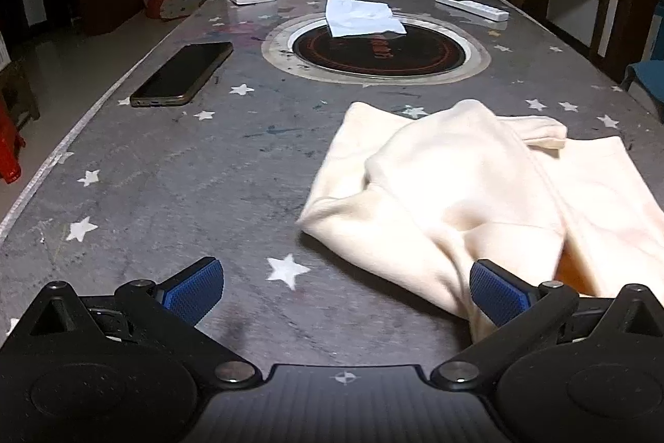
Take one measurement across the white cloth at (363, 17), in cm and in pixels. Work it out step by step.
Actual size ≈ 11.8 cm
Edge pixels: (324, 17), (396, 17)
Size in pixels = 396 - 324 = 72 px
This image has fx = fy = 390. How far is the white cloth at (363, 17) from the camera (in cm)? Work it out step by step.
Depth = focal length · actual size / size in pixels = 390 · 11.8 / 72 = 63.9 cm
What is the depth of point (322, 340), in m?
0.18
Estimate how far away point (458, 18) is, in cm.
63.5
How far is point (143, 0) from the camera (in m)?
3.32
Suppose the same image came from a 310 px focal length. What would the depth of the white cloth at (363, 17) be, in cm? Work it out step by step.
Depth = focal length · actual size / size in pixels = 310 · 11.8 / 72 = 50.8 cm
